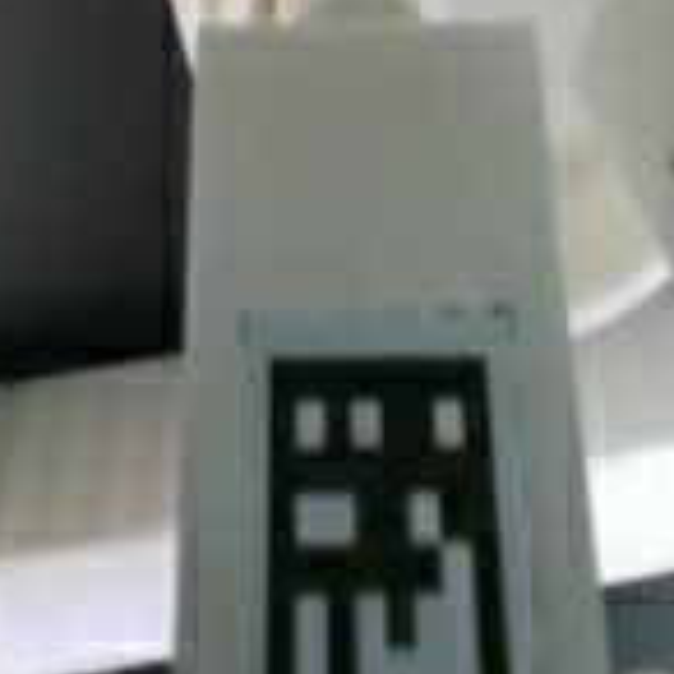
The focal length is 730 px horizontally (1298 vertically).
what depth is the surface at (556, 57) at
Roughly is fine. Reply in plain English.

The camera depth at the surface at (556, 57) is 13cm.

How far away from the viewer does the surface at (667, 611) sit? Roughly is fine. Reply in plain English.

From the viewpoint of this photo, the surface at (667, 611) is 20cm away.

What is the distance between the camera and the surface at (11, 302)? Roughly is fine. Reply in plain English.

The distance between the lens and the surface at (11, 302) is 15cm.

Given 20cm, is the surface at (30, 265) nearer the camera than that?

yes

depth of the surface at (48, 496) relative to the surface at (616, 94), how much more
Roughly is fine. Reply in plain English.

The extra depth of the surface at (48, 496) over the surface at (616, 94) is 4cm.

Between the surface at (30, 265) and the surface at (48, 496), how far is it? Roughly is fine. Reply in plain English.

The vector from the surface at (48, 496) to the surface at (30, 265) has a length of 3cm.

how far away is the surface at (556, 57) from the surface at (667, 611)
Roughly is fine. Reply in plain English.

The actual distance between the surface at (667, 611) and the surface at (556, 57) is close to 11cm.

